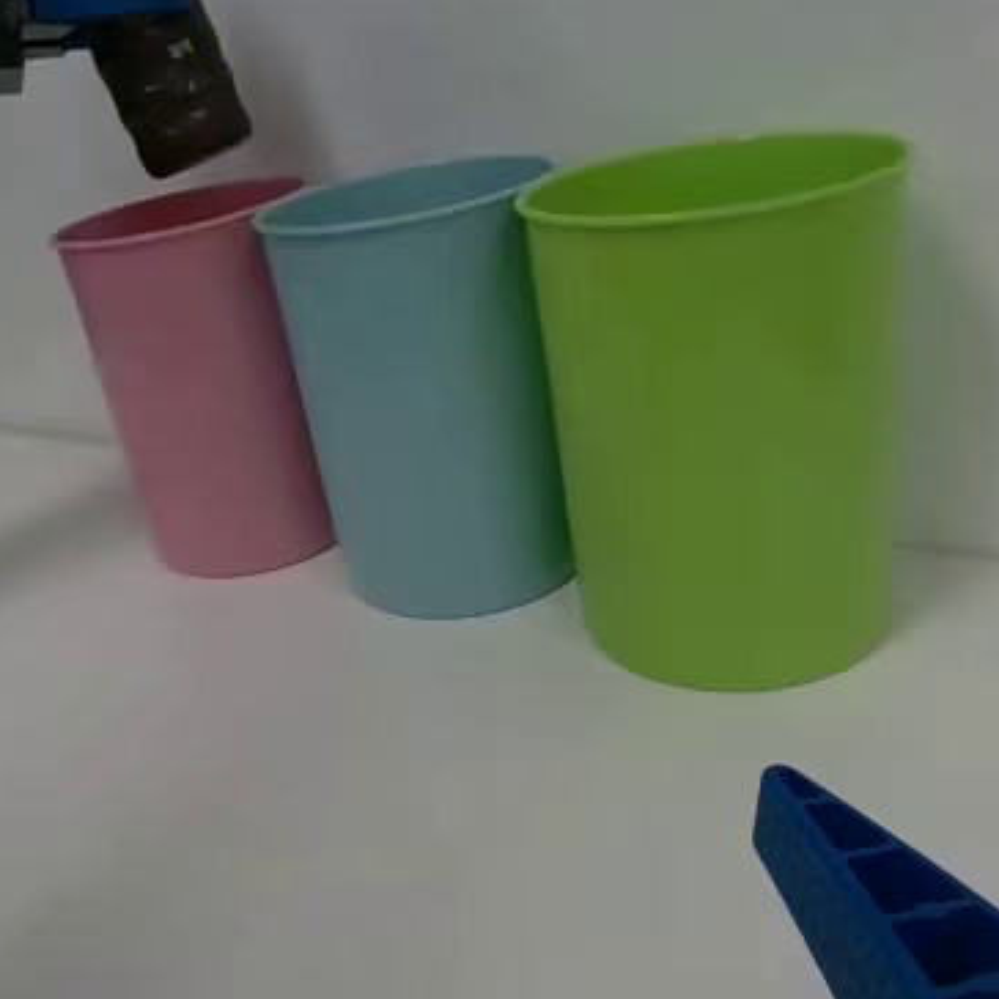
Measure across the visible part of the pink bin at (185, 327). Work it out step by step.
True span ≈ 24.0 cm
Opposite edges: (176, 193), (210, 575)
Apparent span = √((210 - 176)² + (575 - 193)²) = 384 px
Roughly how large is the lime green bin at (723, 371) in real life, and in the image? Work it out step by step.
True span ≈ 24.5 cm
Opposite edges: (713, 144), (713, 687)
Apparent span = 687 - 144 = 543 px
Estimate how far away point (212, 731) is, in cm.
50.7
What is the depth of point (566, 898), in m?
0.377
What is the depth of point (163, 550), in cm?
66.9
